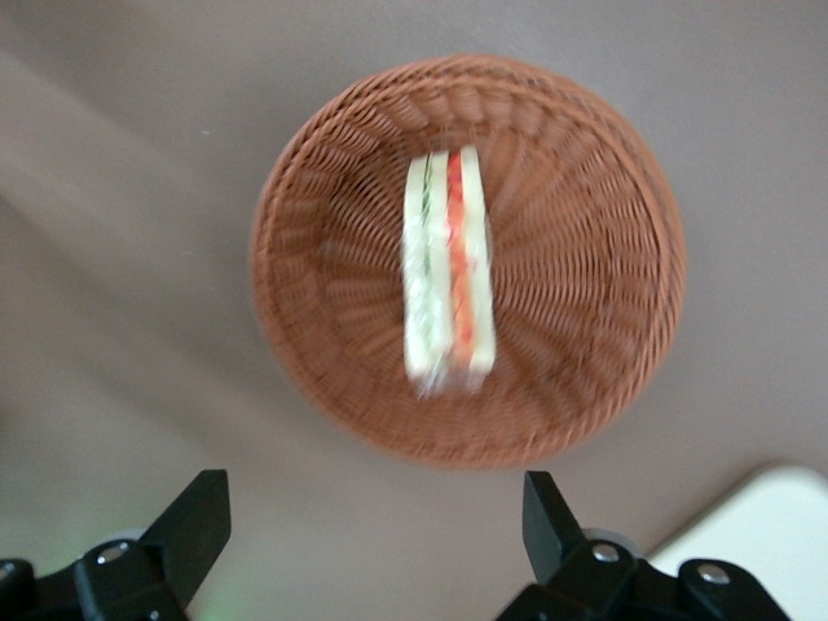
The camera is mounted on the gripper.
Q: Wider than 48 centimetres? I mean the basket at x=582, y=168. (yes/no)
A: No.
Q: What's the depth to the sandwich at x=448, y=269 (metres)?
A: 0.289
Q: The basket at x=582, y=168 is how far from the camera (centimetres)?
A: 33.3
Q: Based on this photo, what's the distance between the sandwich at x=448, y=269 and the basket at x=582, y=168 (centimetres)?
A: 12.5
